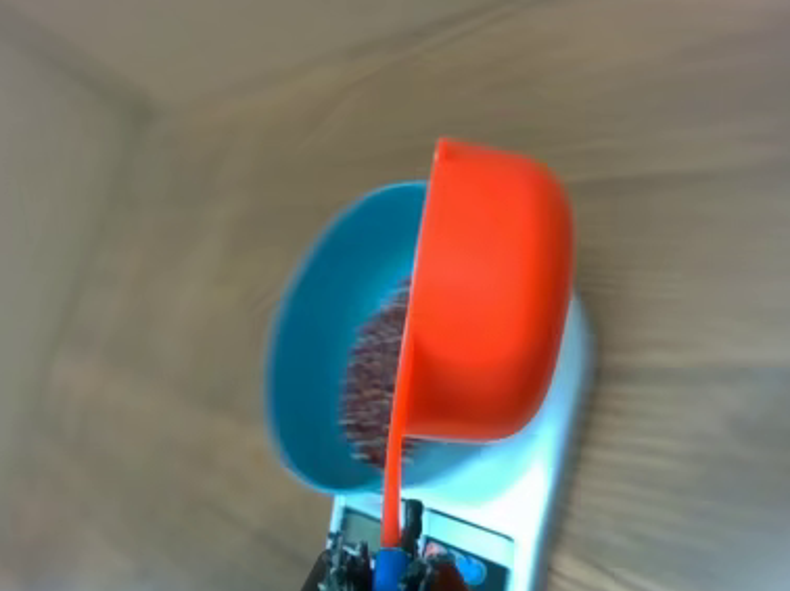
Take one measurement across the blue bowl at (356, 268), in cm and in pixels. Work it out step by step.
Physical span ≈ 16.1 cm
Opposite edges: (313, 485), (357, 200)
Span in pixels = √((357 - 313)² + (485 - 200)²) = 288 px
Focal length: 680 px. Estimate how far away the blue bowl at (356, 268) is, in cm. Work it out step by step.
Distance from the camera = focal length · physical span / span in pixels = 680 · 16.1 / 288 = 38.0 cm
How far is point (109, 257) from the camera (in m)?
0.95
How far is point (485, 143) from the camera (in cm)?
48.9
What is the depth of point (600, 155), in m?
0.42
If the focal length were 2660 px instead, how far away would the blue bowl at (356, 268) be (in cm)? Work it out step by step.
Distance from the camera = focal length · physical span / span in pixels = 2660 · 16.1 / 288 = 148.7 cm
